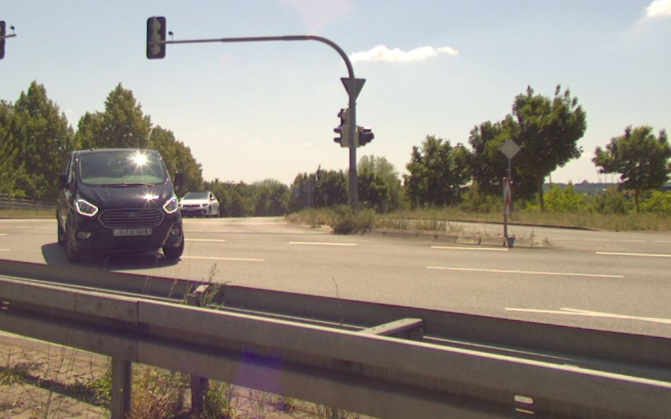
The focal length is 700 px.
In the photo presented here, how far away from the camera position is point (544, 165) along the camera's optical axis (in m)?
46.6

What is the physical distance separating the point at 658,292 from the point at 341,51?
1311cm

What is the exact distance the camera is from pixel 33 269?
34.1ft

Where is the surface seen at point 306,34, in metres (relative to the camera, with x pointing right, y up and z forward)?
(-0.86, 5.06, 20.96)

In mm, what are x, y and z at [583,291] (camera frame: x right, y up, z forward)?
(2957, -960, 9434)

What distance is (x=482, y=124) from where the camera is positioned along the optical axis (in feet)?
204

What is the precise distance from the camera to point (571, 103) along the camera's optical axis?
152 feet

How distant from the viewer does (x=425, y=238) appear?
1643 cm

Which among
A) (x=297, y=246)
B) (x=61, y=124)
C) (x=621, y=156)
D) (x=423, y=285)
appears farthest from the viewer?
(x=621, y=156)

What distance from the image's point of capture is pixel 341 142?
20593 mm

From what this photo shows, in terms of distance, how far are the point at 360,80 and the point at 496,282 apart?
12.0m

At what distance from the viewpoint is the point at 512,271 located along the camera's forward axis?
1111 cm

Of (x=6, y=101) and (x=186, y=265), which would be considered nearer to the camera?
(x=186, y=265)

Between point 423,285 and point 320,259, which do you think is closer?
point 423,285

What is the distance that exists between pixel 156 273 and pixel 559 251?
26.4 ft

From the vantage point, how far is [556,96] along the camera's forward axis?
1850 inches

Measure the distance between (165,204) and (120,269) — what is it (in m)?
1.88

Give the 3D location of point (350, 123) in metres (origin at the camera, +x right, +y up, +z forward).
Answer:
(0.39, 2.43, 20.63)

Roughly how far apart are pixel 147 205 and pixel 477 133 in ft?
175

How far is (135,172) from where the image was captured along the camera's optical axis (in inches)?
535

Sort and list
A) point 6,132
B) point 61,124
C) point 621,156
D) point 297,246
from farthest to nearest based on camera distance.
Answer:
point 621,156 > point 61,124 > point 6,132 > point 297,246

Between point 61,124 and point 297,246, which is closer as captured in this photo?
point 297,246

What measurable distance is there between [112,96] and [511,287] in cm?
3874
